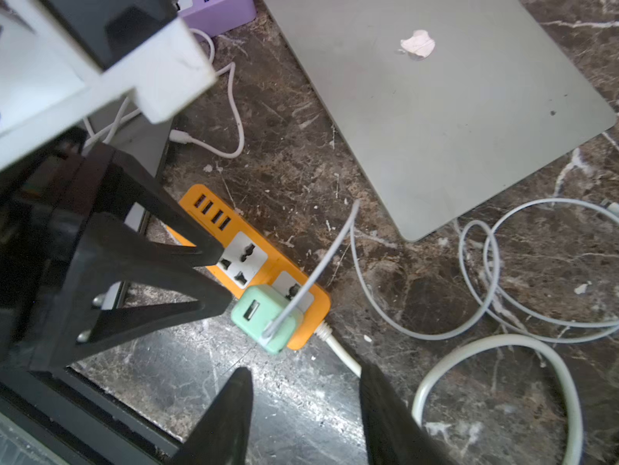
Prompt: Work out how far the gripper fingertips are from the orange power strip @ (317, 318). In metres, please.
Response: 0.110 m.

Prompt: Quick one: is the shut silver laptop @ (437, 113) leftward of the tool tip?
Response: No.

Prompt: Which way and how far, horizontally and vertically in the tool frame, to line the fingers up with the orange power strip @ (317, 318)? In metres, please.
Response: 0.008 m to the right and 0.061 m down.

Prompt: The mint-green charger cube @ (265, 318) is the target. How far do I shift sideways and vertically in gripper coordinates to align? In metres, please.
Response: 0.027 m to the left and 0.032 m down.

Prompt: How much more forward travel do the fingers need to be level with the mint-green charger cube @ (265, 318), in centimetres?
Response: 6.1 cm.

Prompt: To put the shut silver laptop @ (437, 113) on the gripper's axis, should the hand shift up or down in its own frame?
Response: Up.

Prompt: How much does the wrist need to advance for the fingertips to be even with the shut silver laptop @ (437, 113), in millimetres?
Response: 200 mm.

